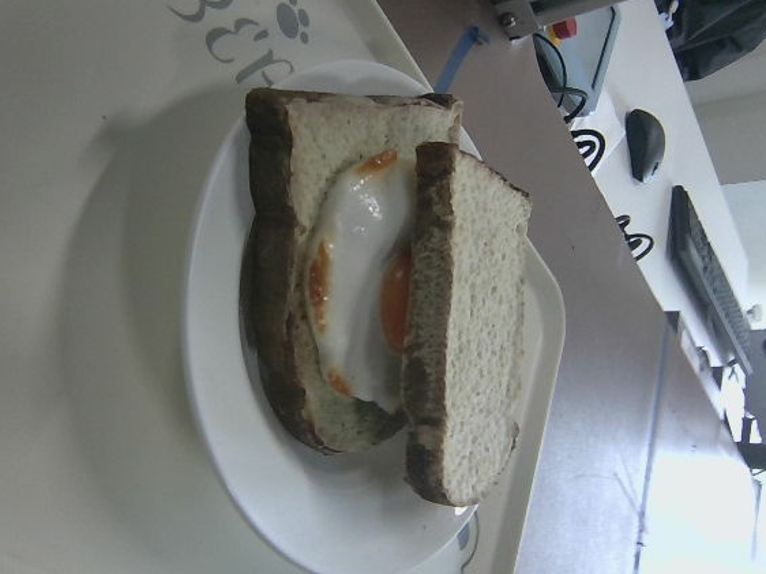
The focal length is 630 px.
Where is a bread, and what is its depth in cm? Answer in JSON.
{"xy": [464, 348], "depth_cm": 24.1}
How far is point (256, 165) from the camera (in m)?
0.207
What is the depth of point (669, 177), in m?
1.042
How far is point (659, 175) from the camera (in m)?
1.000
